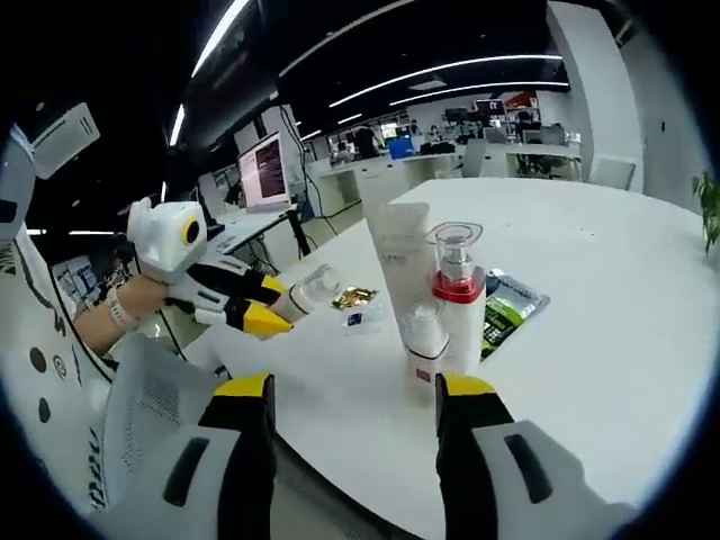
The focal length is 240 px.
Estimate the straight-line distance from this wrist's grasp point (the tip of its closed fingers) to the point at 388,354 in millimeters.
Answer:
169

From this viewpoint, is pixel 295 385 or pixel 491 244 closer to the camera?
pixel 295 385

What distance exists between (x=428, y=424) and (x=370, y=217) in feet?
0.663

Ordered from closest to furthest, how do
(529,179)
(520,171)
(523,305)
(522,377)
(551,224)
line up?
1. (522,377)
2. (523,305)
3. (551,224)
4. (529,179)
5. (520,171)

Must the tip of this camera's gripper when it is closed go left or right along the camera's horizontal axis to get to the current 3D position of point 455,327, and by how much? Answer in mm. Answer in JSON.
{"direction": "right", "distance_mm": 66}

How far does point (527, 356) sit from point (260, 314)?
0.292 m

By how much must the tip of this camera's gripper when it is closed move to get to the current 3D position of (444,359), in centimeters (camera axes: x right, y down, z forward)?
(6.1, 1.8, 4.9)

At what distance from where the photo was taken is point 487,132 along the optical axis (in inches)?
112.82

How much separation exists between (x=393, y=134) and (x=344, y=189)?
2346 mm

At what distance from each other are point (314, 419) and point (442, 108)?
5.687 m

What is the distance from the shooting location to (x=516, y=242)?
16.21 inches

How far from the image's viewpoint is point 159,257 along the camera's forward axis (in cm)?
16.2

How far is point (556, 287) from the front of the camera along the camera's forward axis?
271mm

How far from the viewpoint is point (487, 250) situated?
1.385 feet

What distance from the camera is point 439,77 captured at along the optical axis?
367.9 cm

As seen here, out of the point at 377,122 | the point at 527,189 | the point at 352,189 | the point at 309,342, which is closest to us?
the point at 309,342

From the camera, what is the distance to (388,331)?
1.054ft

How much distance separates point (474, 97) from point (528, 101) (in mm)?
1225

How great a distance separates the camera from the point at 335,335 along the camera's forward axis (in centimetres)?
34.6

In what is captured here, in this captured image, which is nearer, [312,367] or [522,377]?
[522,377]

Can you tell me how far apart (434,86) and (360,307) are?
18.572 ft

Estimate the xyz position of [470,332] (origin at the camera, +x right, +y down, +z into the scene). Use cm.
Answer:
(9.4, 5.1, 17.6)

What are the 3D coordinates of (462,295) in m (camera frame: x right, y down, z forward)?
(0.076, 0.018, 0.157)

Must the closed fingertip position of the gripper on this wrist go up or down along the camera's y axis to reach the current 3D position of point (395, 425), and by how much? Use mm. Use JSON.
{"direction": "down", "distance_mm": 100}

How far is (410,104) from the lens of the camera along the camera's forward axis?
14.219 feet

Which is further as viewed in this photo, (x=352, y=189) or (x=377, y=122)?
(x=377, y=122)

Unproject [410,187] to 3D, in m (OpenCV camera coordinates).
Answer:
(0.607, -0.943, 2.543)
